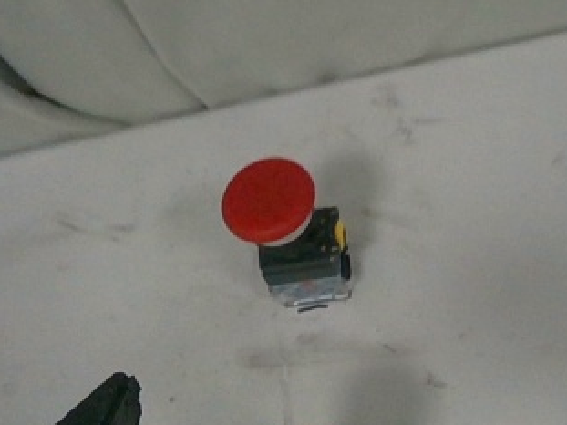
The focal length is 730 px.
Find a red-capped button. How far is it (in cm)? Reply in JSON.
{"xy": [267, 203], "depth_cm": 28.5}
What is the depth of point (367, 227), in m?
0.36
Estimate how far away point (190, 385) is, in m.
0.34
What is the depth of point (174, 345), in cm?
34.9
